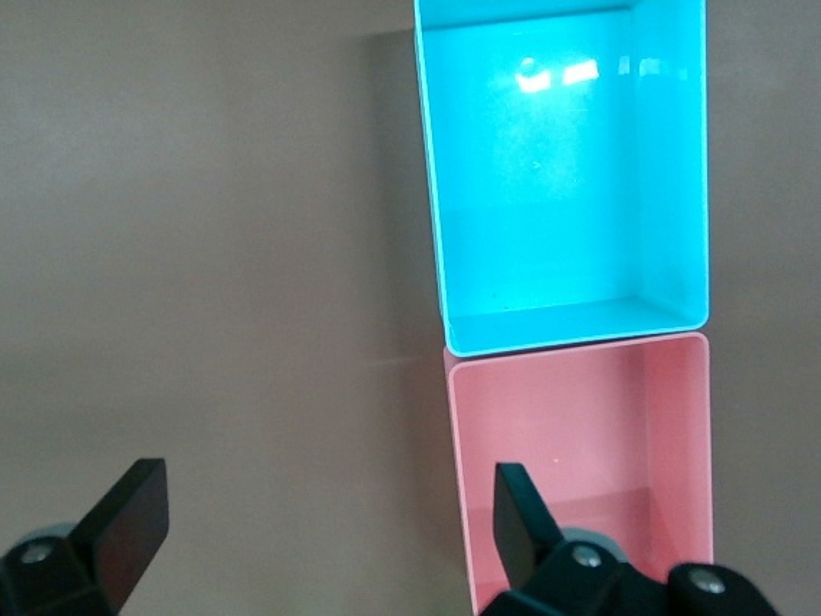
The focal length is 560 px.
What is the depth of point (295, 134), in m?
0.561
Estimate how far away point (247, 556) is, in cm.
63.3
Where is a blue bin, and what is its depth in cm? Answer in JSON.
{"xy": [562, 75], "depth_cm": 55.6}
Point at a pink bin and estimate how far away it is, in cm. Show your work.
Location: (607, 422)
Endpoints: (458, 482), (710, 463)
Size in the image = √((710 - 458)² + (482 - 463)²) = 253 px
True size ≈ 25.0 cm
Depth = focal length · true size / size in the image = 560 · 25.0 / 253 = 55.3 cm
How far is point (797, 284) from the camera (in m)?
0.594
